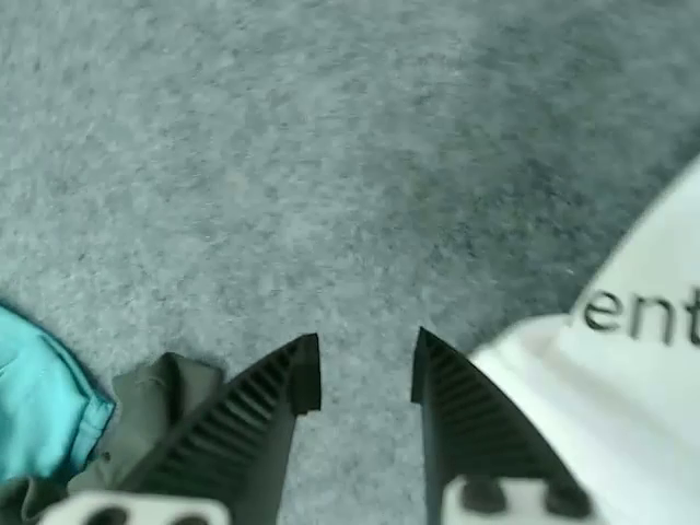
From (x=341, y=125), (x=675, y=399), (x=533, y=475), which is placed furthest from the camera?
(x=341, y=125)

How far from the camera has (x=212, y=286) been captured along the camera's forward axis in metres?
0.217

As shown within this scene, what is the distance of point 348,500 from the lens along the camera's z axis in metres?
0.200

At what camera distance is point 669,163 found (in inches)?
6.73

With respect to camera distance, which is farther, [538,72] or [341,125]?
[341,125]

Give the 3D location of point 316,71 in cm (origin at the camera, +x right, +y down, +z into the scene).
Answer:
(-1.3, -8.1, 20.8)

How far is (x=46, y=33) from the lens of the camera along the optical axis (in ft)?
0.823

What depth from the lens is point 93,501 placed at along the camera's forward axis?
0.072 meters

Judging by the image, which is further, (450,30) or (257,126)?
(257,126)

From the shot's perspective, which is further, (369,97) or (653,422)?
(369,97)

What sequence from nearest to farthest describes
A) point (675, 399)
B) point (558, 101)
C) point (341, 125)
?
point (675, 399) → point (558, 101) → point (341, 125)

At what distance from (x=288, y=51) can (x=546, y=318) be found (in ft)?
0.495

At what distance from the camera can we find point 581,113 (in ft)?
0.588

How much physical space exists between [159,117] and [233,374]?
0.122 metres

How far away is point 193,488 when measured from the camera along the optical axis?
0.261ft

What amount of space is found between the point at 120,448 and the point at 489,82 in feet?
0.672

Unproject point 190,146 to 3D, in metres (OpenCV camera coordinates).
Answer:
(-0.071, -0.053, 0.224)

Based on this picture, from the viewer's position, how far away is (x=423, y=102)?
195 mm

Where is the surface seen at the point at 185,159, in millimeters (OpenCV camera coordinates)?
(-74, -47, 224)

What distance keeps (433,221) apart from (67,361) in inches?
7.14

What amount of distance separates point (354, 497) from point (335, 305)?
0.252 ft

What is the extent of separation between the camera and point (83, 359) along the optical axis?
23.6cm

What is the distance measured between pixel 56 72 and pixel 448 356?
9.60 inches
